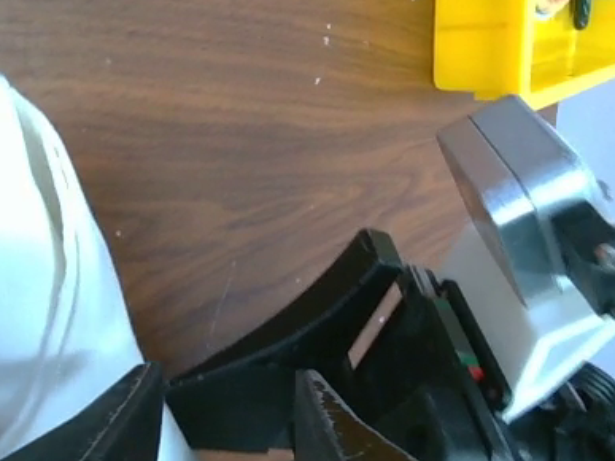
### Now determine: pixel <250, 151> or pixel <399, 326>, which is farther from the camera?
pixel <250, 151>

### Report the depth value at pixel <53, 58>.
7.4 inches

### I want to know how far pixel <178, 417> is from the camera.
8.5 inches

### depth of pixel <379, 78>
13.9 inches

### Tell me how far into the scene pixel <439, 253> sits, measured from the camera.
18.3 inches

